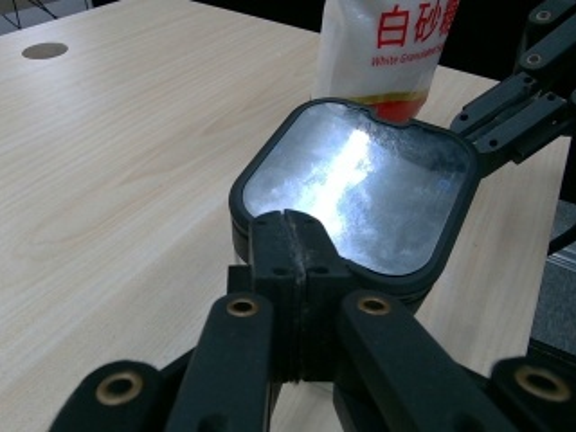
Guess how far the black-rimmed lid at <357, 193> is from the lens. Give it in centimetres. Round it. 13 cm
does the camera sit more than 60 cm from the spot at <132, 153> nope
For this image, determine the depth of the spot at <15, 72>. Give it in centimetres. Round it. 37 cm
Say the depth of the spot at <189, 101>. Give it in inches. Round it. 14 in
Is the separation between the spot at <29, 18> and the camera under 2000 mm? yep
